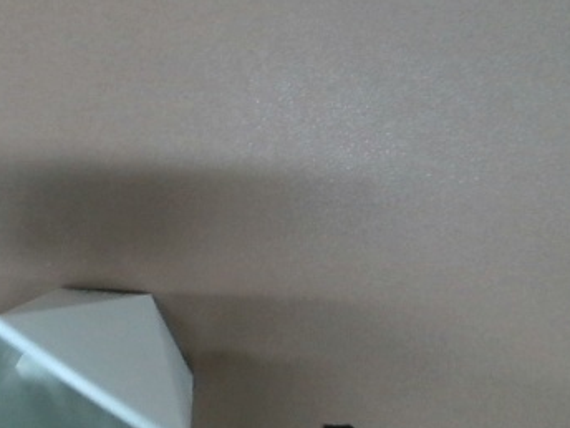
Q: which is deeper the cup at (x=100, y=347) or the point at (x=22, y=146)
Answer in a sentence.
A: Given the cup at (x=100, y=347) and the point at (x=22, y=146), the farther one from the lens is the point at (x=22, y=146).
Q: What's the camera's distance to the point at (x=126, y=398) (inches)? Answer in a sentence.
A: The point at (x=126, y=398) appears at a camera distance of 5 in.
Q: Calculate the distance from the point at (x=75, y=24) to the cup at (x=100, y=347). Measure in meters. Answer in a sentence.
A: The distance from the point at (x=75, y=24) to the cup at (x=100, y=347) is 0.12 m.
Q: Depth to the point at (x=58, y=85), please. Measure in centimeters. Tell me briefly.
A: The point at (x=58, y=85) is at a depth of 21 cm.
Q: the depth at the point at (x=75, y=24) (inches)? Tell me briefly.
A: The point at (x=75, y=24) is at a depth of 8 in.
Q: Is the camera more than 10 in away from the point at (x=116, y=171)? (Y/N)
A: N
